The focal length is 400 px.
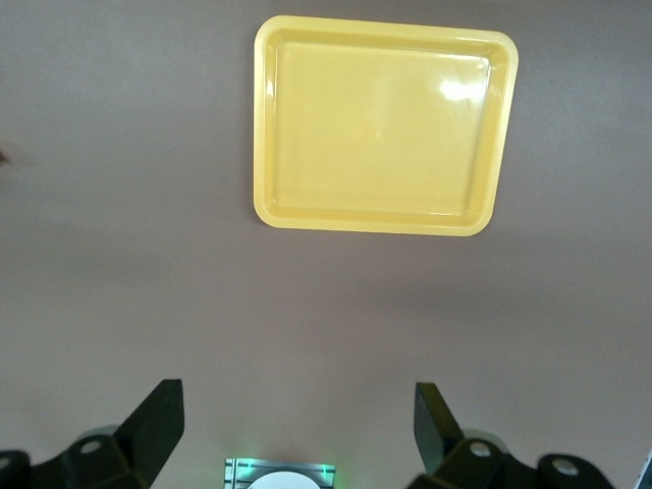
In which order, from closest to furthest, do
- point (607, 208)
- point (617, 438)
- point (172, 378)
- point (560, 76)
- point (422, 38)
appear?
point (422, 38) < point (560, 76) < point (607, 208) < point (172, 378) < point (617, 438)

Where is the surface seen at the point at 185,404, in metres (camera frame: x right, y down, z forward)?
(-0.239, 0.266, 0.656)

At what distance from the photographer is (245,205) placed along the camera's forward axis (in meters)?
0.56

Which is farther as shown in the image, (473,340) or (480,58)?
(473,340)

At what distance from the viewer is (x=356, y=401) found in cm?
66.6

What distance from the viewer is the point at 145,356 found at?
2.058 ft

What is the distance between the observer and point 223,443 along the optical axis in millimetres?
681

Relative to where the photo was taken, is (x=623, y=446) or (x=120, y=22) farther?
(x=623, y=446)

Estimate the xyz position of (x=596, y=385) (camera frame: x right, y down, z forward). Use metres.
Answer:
(0.463, 0.241, 0.674)

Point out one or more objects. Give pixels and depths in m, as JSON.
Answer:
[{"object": "yellow tray", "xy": [383, 128], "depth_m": 0.541}]

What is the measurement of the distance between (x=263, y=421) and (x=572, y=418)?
54.4 cm

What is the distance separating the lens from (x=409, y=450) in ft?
2.30

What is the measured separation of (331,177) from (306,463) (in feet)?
1.66

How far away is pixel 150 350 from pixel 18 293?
210 mm

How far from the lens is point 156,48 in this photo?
502 mm

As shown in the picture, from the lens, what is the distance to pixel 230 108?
0.53m

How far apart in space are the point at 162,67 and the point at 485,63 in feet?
1.40

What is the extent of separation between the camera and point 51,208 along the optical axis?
556 mm
